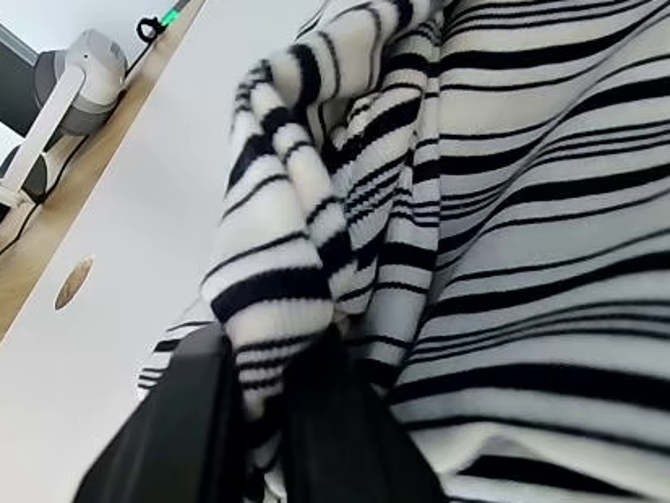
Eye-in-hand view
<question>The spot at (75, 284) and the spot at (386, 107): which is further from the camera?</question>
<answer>The spot at (75, 284)</answer>
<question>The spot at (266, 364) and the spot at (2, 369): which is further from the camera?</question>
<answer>The spot at (2, 369)</answer>
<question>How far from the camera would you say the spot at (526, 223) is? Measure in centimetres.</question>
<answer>10cm</answer>
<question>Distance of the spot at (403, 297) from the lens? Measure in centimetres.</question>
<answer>10cm</answer>
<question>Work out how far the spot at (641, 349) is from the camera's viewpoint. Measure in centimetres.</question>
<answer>8cm</answer>
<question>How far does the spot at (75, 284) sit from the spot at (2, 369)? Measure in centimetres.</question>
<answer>10cm</answer>
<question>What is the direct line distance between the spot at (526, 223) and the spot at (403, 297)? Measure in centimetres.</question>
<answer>3cm</answer>
